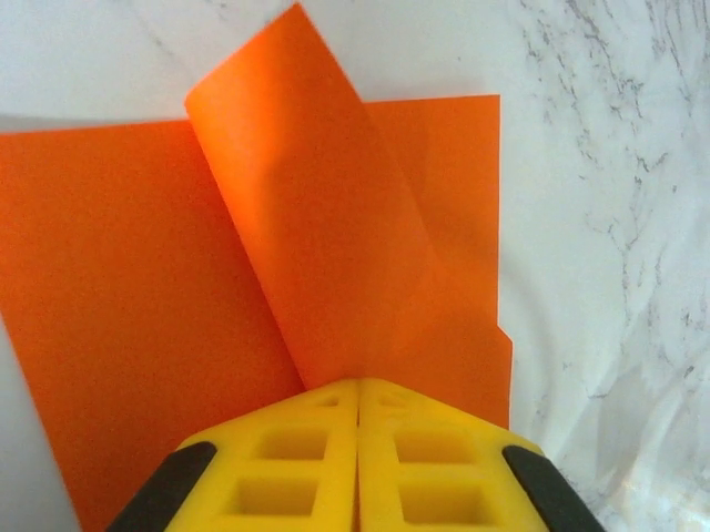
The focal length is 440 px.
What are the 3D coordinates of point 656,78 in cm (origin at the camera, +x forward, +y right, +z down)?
(15.5, 10.9, -6.7)

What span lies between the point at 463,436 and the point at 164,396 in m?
0.05

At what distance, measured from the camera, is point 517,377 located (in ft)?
0.44

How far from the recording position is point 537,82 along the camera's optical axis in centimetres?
11.3

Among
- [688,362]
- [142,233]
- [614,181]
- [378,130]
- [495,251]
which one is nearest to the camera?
[142,233]

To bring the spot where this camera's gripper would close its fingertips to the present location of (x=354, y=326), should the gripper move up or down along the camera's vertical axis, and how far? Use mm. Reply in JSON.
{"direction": "up", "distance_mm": 17}

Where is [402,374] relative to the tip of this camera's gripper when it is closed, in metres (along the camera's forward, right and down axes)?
(0.005, 0.010, -0.004)

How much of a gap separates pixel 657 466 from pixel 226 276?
28.3 cm

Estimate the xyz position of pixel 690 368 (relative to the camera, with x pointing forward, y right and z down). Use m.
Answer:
(0.250, 0.196, 0.061)

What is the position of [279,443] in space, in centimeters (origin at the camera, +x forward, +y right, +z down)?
(7.2, -1.2, 3.0)

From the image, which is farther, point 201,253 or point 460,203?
point 460,203

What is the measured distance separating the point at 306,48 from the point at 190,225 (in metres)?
0.03

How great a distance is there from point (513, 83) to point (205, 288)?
0.09 meters

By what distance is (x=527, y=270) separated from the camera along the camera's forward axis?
0.413 feet

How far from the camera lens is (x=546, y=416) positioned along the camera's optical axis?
150 millimetres

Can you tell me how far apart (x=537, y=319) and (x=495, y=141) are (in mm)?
59

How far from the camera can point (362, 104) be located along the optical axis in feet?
0.26

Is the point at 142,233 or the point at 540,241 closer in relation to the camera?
the point at 142,233

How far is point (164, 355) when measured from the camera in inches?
2.67

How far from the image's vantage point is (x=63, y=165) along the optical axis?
0.182 ft

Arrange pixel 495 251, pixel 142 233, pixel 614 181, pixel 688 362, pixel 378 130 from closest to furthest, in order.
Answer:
1. pixel 142 233
2. pixel 378 130
3. pixel 495 251
4. pixel 614 181
5. pixel 688 362

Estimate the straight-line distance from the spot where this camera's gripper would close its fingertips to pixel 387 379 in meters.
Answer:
0.008

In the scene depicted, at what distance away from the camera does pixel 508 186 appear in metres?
0.11

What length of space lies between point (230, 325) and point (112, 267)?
21 mm

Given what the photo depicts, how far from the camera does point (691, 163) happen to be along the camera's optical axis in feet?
0.63

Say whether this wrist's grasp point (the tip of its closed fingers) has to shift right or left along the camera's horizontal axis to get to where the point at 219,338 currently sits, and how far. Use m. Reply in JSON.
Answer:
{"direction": "left", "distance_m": 0.024}
